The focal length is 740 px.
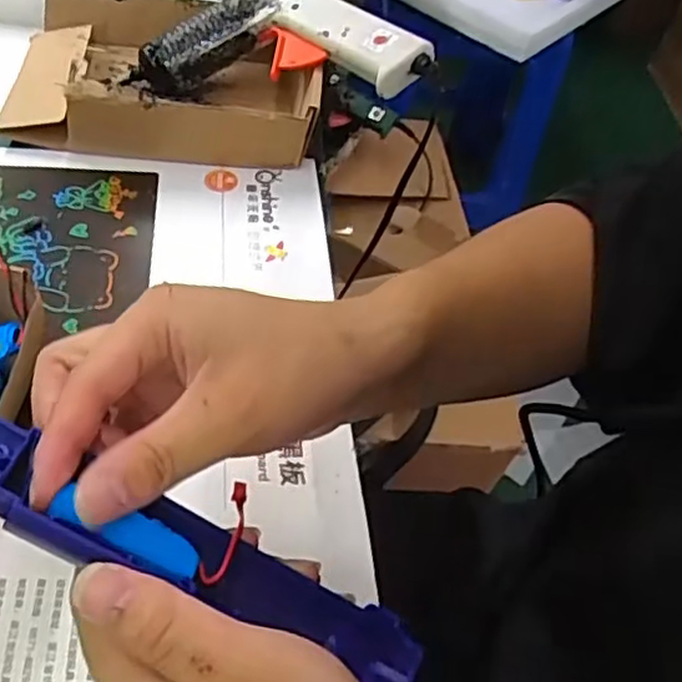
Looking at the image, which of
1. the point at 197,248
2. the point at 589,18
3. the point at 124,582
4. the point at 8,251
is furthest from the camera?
the point at 589,18

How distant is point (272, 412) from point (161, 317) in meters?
0.05

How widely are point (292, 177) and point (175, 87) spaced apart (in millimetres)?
117

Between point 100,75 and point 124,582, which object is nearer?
point 124,582

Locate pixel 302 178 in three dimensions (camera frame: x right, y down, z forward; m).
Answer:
(-0.026, -0.110, 0.492)

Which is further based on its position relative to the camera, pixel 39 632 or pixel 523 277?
pixel 523 277

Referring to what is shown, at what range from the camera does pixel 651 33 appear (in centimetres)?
165.1

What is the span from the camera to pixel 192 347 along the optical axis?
10.04 inches

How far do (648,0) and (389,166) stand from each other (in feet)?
2.95

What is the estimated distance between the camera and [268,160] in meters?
0.49

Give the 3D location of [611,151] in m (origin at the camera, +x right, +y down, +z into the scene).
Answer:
(0.620, -0.449, 1.784)

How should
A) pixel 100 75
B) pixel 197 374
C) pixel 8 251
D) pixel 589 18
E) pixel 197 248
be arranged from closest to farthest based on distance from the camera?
1. pixel 197 374
2. pixel 8 251
3. pixel 197 248
4. pixel 100 75
5. pixel 589 18

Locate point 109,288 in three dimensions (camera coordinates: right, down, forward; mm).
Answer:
(-136, -31, 422)

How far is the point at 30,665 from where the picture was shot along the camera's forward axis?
0.31m

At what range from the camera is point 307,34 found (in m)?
0.50

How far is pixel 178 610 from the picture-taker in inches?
8.80

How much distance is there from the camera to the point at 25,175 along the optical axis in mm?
460

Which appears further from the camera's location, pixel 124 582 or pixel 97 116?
pixel 97 116

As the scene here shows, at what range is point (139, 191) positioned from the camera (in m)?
0.47

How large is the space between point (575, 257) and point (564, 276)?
0.039 feet

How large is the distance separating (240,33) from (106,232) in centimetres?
18.0

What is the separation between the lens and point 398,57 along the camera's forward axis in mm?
459

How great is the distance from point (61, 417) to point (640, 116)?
1.79m
